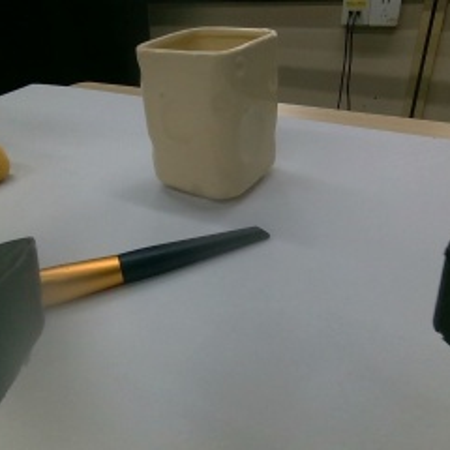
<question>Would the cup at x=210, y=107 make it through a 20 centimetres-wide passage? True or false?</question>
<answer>True.</answer>
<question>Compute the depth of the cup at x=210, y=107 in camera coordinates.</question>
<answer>About 26 centimetres.</answer>
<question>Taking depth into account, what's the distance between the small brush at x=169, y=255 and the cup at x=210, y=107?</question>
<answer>About 10 centimetres.</answer>
